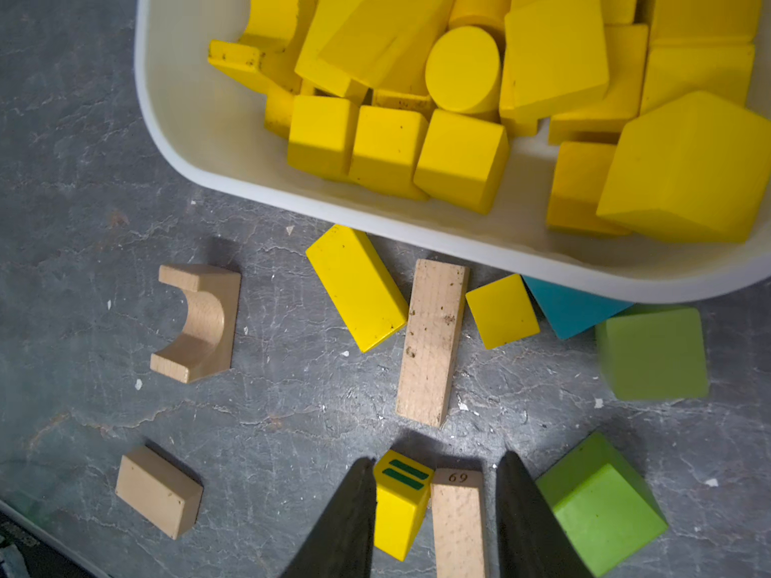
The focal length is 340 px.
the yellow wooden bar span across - 3.3 cm
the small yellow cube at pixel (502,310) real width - 2.4 cm
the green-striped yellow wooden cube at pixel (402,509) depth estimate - 15.7 cm
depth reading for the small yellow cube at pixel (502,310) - 14.2 cm
